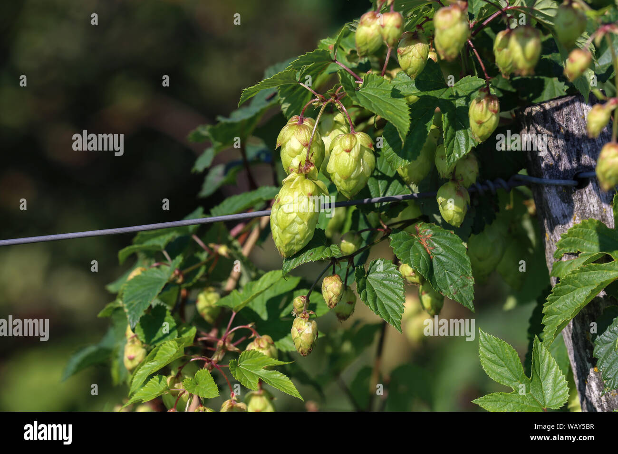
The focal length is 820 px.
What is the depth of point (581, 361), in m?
0.432
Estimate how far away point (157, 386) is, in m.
0.455
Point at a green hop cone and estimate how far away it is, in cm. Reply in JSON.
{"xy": [296, 212], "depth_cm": 39.0}
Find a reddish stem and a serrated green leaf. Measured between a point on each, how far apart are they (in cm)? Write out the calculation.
Reddish stem: pixel (479, 62), depth ≈ 43.2 cm
Serrated green leaf: pixel (515, 378), depth ≈ 41.4 cm
Offset in the image plane ≈ 16.4 cm
Depth offset = 43.2 - 41.4 = 1.8 cm
Straight-line distance = √(offset in the image plane² + depth offset²) = √(16.4² + 1.8²) = 16.5 cm
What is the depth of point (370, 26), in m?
0.374
